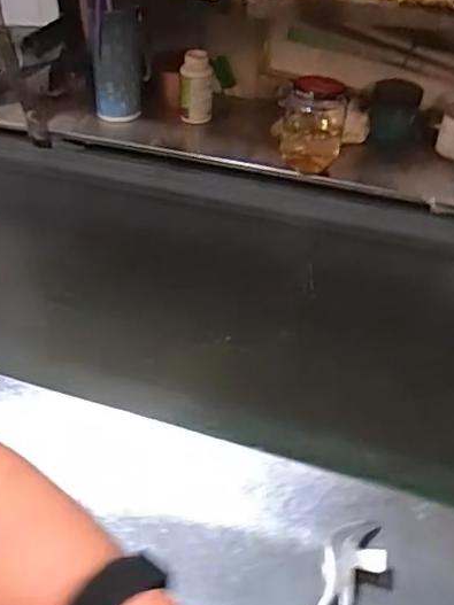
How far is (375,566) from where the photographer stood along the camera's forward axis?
504 mm

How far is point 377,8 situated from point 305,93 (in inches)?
6.91

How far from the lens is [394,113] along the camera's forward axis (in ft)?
3.482

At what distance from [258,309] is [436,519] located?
30.5cm

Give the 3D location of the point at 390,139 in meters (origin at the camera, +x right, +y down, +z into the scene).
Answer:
(0.261, -0.263, 1.076)

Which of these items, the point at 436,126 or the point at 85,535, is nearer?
the point at 85,535

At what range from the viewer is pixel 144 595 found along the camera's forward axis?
302mm

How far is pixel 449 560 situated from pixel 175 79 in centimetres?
82.8

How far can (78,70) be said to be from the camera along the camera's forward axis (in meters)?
1.064

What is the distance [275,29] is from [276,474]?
763mm

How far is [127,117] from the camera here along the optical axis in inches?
41.37

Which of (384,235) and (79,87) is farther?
(79,87)

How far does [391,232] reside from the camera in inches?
35.73

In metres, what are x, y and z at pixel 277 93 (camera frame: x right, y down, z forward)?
(0.085, -0.353, 1.119)

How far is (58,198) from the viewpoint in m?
0.979

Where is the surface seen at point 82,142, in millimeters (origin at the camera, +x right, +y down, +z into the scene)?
(-225, -248, 1021)

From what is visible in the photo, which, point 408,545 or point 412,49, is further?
point 412,49

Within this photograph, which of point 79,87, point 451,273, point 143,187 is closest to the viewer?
point 451,273

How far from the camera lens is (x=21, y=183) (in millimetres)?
989

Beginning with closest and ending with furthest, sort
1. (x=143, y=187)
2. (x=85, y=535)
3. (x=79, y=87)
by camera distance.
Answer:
(x=85, y=535), (x=143, y=187), (x=79, y=87)

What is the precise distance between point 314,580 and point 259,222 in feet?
1.650

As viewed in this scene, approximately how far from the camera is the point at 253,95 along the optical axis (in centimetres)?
117.1

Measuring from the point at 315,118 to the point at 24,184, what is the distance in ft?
1.440
